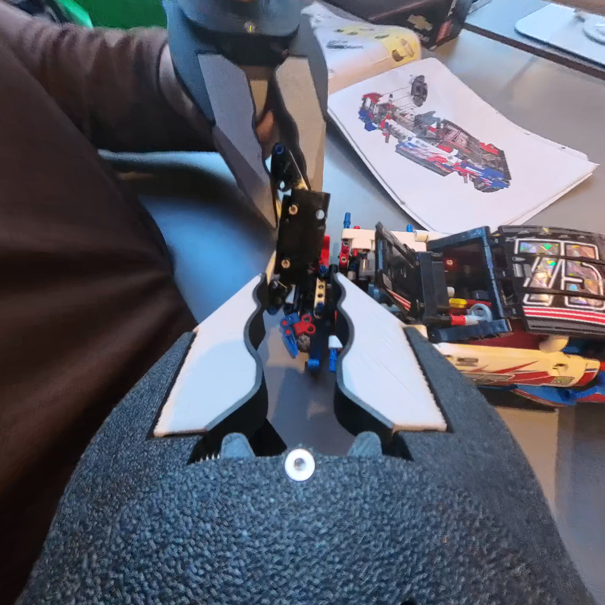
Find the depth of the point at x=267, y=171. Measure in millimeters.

147 mm

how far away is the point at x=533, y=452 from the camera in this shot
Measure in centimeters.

17.0 cm

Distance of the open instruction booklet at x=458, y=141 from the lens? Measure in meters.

0.293 m

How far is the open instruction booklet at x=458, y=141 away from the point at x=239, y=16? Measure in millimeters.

262 mm

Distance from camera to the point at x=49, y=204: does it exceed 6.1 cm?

yep

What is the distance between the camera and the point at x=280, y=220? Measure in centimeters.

14.8 cm

